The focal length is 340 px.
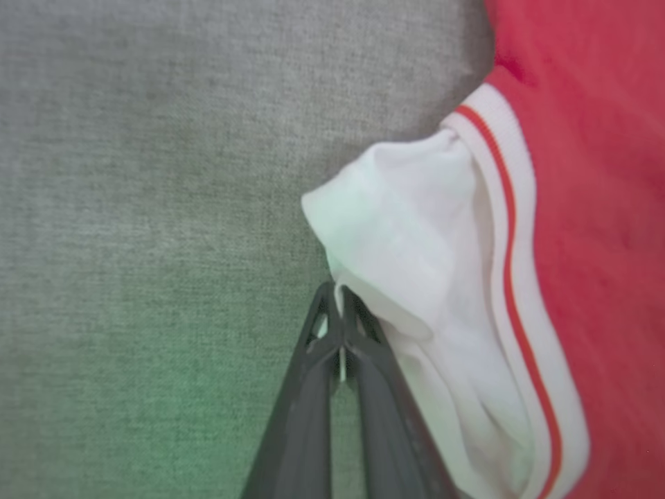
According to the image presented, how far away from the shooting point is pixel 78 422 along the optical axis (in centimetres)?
9.6

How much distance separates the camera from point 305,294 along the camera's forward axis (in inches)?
4.06

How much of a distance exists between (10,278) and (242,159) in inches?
2.68

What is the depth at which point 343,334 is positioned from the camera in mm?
80

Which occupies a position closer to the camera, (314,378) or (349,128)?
(314,378)

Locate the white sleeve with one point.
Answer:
(400, 221)

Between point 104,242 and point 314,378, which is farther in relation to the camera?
point 104,242

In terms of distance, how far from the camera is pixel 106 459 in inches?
3.85

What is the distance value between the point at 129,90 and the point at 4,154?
0.036m

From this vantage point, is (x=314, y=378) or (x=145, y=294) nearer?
(x=314, y=378)

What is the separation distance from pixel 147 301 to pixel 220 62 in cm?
7.0

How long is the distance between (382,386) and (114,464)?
8.6cm

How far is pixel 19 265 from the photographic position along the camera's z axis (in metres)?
0.090

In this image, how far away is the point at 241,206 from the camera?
99 mm

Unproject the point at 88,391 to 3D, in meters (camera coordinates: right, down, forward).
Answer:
(-0.067, 0.039, 0.095)

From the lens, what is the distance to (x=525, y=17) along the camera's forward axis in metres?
0.104

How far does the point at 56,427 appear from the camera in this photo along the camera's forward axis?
0.095 metres

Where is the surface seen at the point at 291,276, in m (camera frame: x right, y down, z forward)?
(-0.011, 0.008, 0.102)
